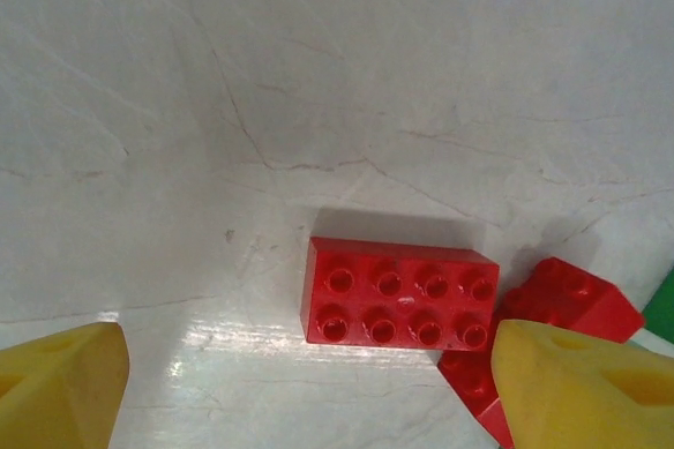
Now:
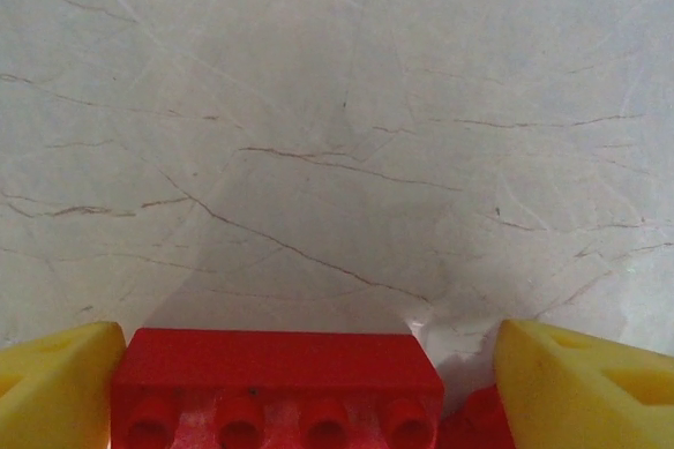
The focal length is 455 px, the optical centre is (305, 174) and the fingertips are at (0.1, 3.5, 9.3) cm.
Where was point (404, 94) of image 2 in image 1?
[488, 101]
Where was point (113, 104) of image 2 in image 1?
[328, 104]
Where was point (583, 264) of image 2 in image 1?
[592, 206]
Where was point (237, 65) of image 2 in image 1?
[397, 83]
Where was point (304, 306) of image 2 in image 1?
[426, 229]
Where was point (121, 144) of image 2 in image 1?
[330, 128]
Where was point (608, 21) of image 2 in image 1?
[602, 60]
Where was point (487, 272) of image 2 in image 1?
[535, 210]
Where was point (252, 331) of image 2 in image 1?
[395, 244]
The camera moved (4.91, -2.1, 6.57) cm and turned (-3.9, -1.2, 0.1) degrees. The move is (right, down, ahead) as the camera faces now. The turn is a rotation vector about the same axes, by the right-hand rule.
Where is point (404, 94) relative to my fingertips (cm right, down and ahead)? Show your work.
Same point in image 1: (488, 101)
Lens distortion: small
Without the rotation = (488, 101) rotated by (3.9, 1.2, -0.1) degrees = (502, 68)
Disparity in x = 502 − 404 = 98 px
Pixels from centre = 502 − 305 = 197 px
Depth = (focal length × move right − pixels from centre × move ahead) ÷ disparity = (455 × 4.91 − 197 × 6.57) ÷ 98 = (2234.05 − 1294.29) ÷ 98 = 939.76 ÷ 98 = 9.6 cm
Right of the camera = (x − centre x) × depth ÷ focal length = (404 − 305) × 9.6 ÷ 455 = 2.1 cm
Down from the camera = (y − centre y) × depth ÷ focal length = (94 − 174) × 9.6 ÷ 455 = -1.7 cm
From the fingertips = (right, down, depth) − fingertips = (2.1, -1.7, 9.6) − (0.1, 3.5, 9.3) = (2.0, -5.2, 0.3) cm
Between the fingers? no
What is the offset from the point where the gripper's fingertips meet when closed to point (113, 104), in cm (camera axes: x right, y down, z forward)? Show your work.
Same point in image 1: (328, 104)
Lens distortion: small
Without the rotation = (328, 104) rotated by (3.9, 1.2, -0.1) degrees = (338, 72)
Disparity in x = 338 − 113 = 225 px
Pixels from centre = 338 − 305 = 33 px
Depth = (focal length × move right − pixels from centre × move ahead) ÷ disparity = (455 × 4.91 − 33 × 6.57) ÷ 225 = (2234.05 − 216.81) ÷ 225 = 2017.24 ÷ 225 = 9.0 cm
Right of the camera = (x − centre x) × depth ÷ focal length = (113 − 305) × 9.0 ÷ 455 = -3.8 cm
Down from the camera = (y − centre y) × depth ÷ focal length = (104 − 174) × 9.0 ÷ 455 = -1.4 cm
From the fingertips = (right, down, depth) − fingertips = (-3.8, -1.4, 9.0) − (0.1, 3.5, 9.3) = (-3.9, -4.9, -0.3) cm
Between the fingers? no
